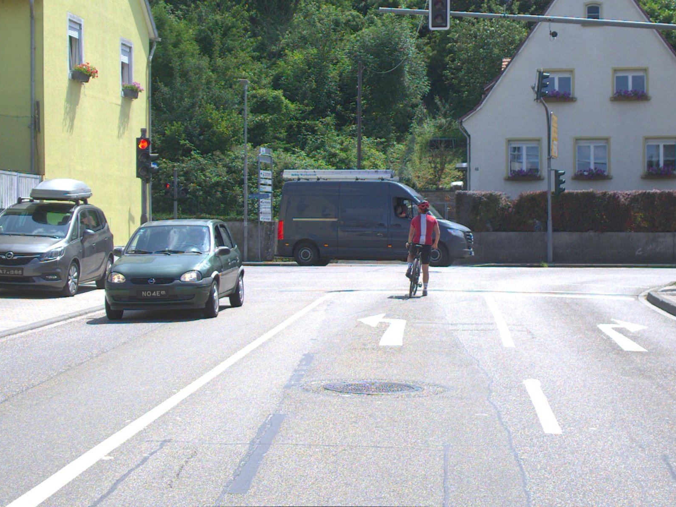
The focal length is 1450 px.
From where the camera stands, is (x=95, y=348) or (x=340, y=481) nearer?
(x=340, y=481)

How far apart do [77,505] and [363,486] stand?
5.38ft

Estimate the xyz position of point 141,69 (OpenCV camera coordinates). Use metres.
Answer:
(-5.06, -4.71, 37.19)

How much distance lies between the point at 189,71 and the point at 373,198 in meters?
23.6

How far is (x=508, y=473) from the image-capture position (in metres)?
8.83

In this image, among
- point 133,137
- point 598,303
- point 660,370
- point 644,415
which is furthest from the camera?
point 133,137

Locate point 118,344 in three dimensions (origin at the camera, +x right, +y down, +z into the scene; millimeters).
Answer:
(-2535, 1044, 16682)

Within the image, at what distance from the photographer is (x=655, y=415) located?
11279 millimetres

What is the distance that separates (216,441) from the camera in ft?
31.9

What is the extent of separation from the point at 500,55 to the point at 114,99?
47.9m

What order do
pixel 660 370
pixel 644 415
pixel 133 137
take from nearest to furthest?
pixel 644 415 → pixel 660 370 → pixel 133 137

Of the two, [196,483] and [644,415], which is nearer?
[196,483]

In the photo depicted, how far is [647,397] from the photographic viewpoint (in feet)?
40.3

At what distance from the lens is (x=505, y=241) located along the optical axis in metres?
50.6

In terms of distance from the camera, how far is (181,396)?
39.3ft

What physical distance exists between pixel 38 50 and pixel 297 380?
19.5 meters

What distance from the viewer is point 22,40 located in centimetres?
3091

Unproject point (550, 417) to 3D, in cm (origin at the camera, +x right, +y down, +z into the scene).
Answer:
(163, 125, 1111)

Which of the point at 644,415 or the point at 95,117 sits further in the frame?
the point at 95,117

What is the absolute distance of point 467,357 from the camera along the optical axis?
15.5 metres

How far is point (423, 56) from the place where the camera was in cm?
7550

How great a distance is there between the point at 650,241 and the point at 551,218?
344 cm

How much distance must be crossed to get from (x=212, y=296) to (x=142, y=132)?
16.9 meters
